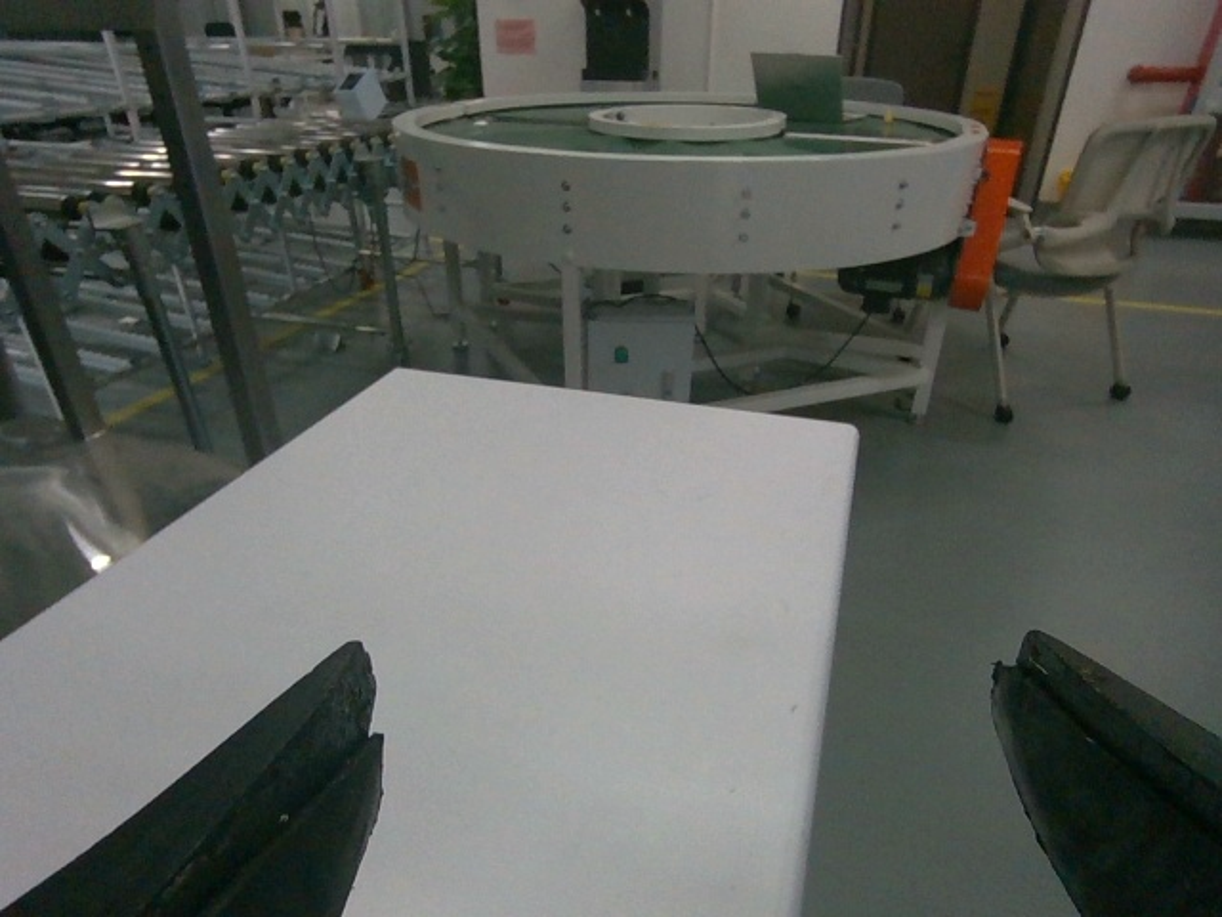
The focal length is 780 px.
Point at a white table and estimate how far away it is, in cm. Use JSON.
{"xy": [552, 574], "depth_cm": 53.3}
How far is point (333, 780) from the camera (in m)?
0.088
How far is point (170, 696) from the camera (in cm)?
43.4
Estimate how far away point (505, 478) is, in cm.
64.5
